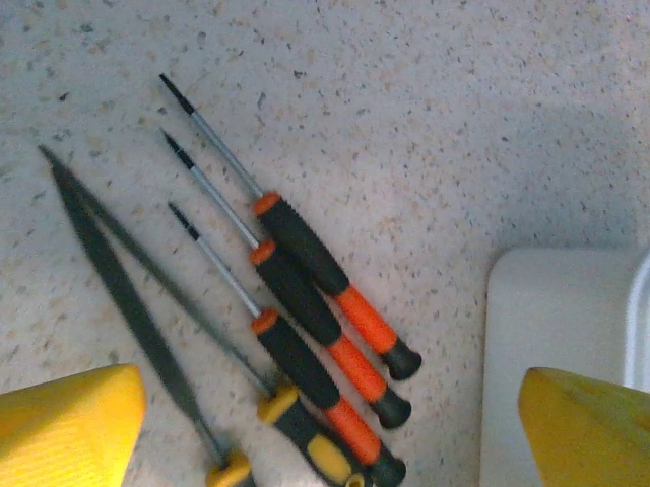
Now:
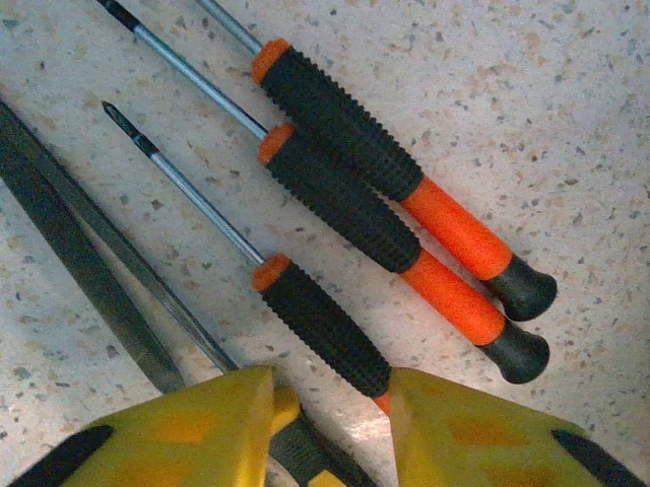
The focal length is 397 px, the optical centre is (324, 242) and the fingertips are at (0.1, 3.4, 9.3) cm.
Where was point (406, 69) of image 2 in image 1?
[343, 213]
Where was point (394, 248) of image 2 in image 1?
[326, 329]
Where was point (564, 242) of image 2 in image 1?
[428, 330]
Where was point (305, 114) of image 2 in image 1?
[284, 238]
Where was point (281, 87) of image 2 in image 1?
[272, 221]
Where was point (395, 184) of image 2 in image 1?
[332, 287]
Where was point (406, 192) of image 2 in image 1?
[338, 292]
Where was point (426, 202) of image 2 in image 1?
[348, 299]
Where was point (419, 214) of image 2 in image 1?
[343, 306]
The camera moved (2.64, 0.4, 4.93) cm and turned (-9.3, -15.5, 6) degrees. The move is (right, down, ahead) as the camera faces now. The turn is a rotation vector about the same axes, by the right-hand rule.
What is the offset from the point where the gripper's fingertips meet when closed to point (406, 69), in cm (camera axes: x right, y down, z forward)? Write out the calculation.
In image 1: (343, 213)
Lens distortion: small
With the camera's turn undone = (343, 213) rotated by (9.3, 15.5, -6) degrees = (450, 135)
Shift in y = 135 - 69 = 66 px
Pixels from centre = 135 - 242 = -107 px
Depth = (focal length × move down - pixels from centre × move ahead) / shift = (397 × 0.4 - (-107) × 4.93) / 66 = (158.8 - (-527.51)) / 66 = 686.31 / 66 = 10.4 cm
Right of the camera = (x - centre x) × depth / focal length = (406 - 324) × 10.4 / 397 = 2.1 cm
Down from the camera = (y - centre y) × depth / focal length = (69 - 242) × 10.4 / 397 = -4.5 cm
From the fingertips = (right, down, depth) - fingertips = (2.1, -4.5, 10.4) - (0.1, 3.4, 9.3) = (2.0, -7.9, 1.1) cm
Would the fingertips close on that exact spot? no
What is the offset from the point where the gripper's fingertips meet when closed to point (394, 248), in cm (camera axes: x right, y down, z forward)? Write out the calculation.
In image 1: (326, 329)
Lens distortion: small
With the camera's turn undone = (326, 329) rotated by (9.3, 15.5, -6) degrees = (441, 259)
Shift in x = 441 - 394 = 47 px
Pixels from centre = 441 - 324 = 117 px
Depth = (focal length × move right - pixels from centre × move ahead) / shift = (397 × 2.64 - 117 × 4.93) / 47 = (1048.08 - 576.81) / 47 = 471.27 / 47 = 10.0 cm
Right of the camera = (x - centre x) × depth / focal length = (394 - 324) × 10.0 / 397 = 1.8 cm
Down from the camera = (y - centre y) × depth / focal length = (248 - 242) × 10.0 / 397 = 0.2 cm
From the fingertips = (right, down, depth) - fingertips = (1.8, 0.2, 10.0) - (0.1, 3.4, 9.3) = (1.7, -3.2, 0.7) cm
Would the fingertips close on that exact spot? no
